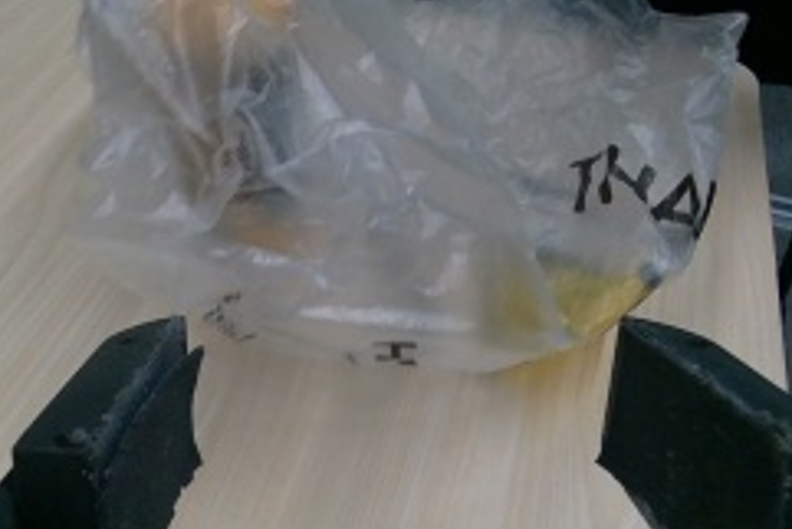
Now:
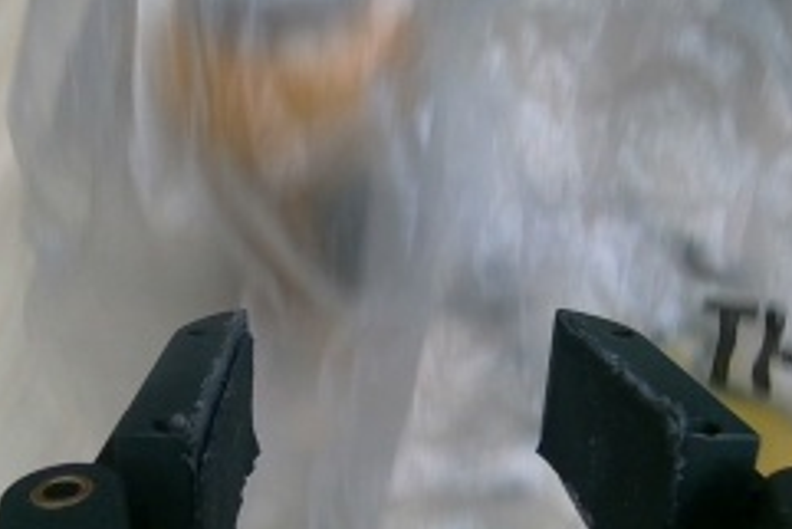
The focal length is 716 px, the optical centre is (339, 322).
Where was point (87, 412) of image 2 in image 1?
[72, 313]
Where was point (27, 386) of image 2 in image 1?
[29, 297]
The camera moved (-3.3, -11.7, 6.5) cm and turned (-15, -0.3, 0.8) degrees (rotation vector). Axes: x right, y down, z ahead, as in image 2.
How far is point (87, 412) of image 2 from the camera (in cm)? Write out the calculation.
Same point in image 1: (72, 313)
Lens distortion: small
Corrected for the turn = (72, 313) rotated by (15, 0.3, -0.8) degrees = (65, 125)
Disparity in y = 125 - 412 = -287 px
Pixels from centre = 125 - 322 = -197 px
Depth = (focal length * move down - pixels from centre * move ahead) / disparity = (716 * (-11.7) - (-197) * 6.5) / (-287) = (-8377.2 - (-1280.5)) / (-287) = -7096.7 / (-287) = 24.7 cm
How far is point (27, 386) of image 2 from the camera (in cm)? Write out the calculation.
Same point in image 1: (29, 297)
Lens distortion: small
Corrected for the turn = (29, 297) rotated by (15, 0.3, -0.8) degrees = (18, 108)
Disparity in y = 108 - 386 = -278 px
Pixels from centre = 108 - 322 = -214 px
Depth = (focal length * move down - pixels from centre * move ahead) / disparity = (716 * (-11.7) - (-214) * 6.5) / (-278) = (-8377.2 - (-1391)) / (-278) = -6986.2 / (-278) = 25.1 cm
